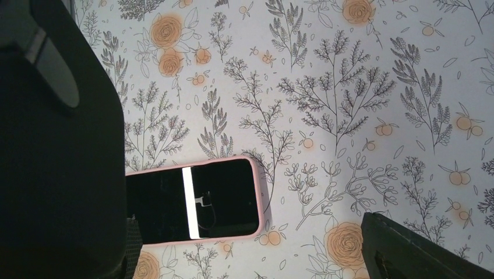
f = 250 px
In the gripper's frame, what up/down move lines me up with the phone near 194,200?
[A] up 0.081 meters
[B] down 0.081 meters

B

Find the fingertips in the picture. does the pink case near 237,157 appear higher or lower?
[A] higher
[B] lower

A

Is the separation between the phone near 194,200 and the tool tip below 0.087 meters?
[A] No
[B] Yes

A

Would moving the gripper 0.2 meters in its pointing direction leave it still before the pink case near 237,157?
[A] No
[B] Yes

A

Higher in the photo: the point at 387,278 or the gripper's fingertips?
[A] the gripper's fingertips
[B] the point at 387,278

A

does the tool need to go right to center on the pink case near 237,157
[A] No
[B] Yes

A

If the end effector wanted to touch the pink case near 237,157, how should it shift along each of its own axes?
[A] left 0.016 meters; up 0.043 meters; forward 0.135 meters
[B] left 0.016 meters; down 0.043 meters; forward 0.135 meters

B

